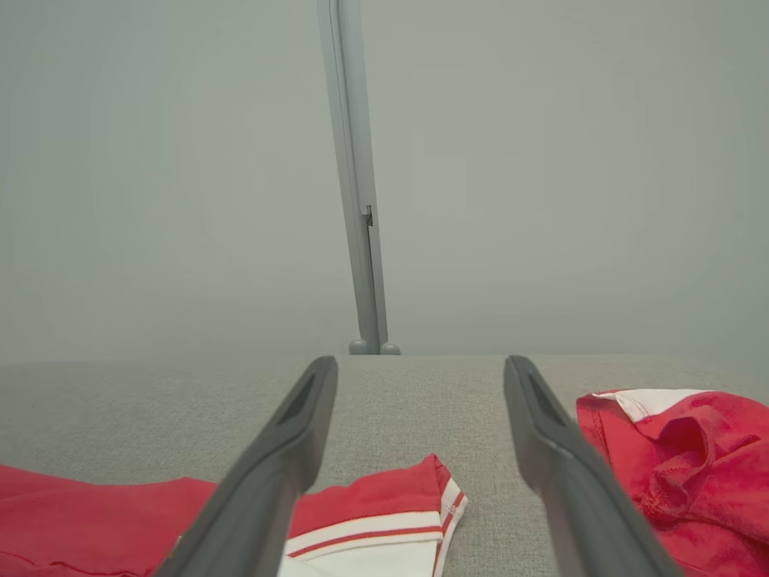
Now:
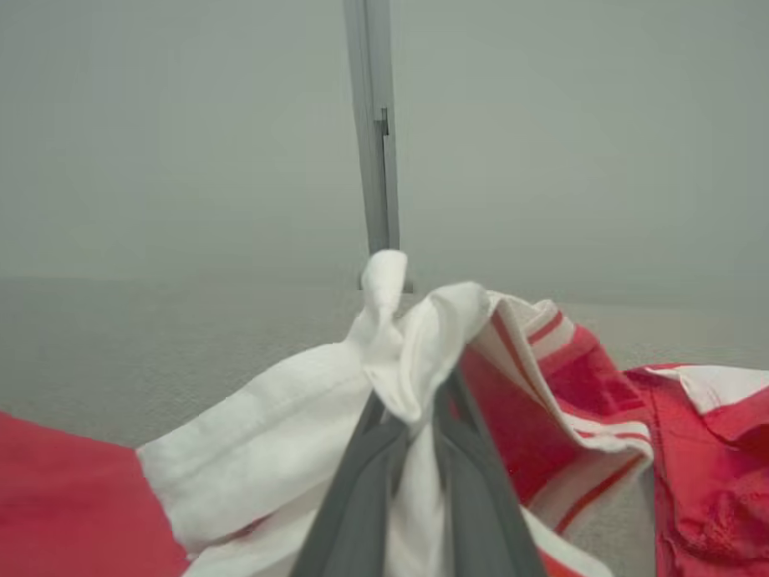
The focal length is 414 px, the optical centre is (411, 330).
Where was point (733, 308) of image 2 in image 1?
[681, 354]
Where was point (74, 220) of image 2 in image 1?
[81, 309]
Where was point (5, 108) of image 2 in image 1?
[25, 212]
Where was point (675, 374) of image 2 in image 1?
[613, 395]
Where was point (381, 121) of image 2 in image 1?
[367, 215]
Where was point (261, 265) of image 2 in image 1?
[258, 342]
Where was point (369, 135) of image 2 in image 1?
[356, 227]
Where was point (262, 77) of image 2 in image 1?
[264, 183]
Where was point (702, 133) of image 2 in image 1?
[629, 212]
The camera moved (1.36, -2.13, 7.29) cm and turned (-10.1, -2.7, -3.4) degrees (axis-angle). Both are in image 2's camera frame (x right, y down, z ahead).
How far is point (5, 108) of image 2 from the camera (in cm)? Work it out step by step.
Match in image 1: (25, 212)
Lens distortion: too large to triangulate
Estimated depth ≈ 70.3 cm
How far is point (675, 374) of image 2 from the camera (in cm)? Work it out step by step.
Match in image 1: (613, 395)
Lens distortion: small
With the camera's turn undone = (613, 395) rotated by (10.1, 2.7, 3.4) degrees = (632, 335)
Disparity in x = 632 − 675 = -43 px
Pixels from centre = 632 − 411 = 221 px
Depth = (focal length × move right − pixels from centre × move ahead) / disparity = (414 × 1.36 − 221 × 7.29) / (-43) = (563.04 − 1611.09) / (-43) = -1048.05 / (-43) = 24.4 cm
